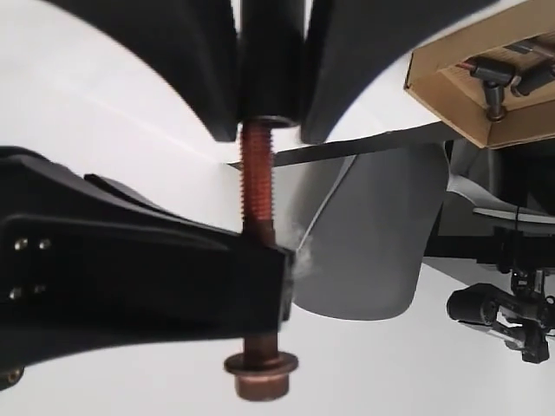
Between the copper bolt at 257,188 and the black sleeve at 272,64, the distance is 1.2 inches.
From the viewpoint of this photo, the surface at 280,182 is 38.7 inches away.
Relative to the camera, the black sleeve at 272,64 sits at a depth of 4.0 inches.
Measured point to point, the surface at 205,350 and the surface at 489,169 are 59.4 inches apart.
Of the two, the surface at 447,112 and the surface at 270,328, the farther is the surface at 447,112.
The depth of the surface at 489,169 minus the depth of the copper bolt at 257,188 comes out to 67.2 inches.
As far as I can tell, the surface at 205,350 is 32.4 inches from the camera.
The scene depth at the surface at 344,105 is 3.7 inches.
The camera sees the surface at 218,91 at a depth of 3.5 inches.
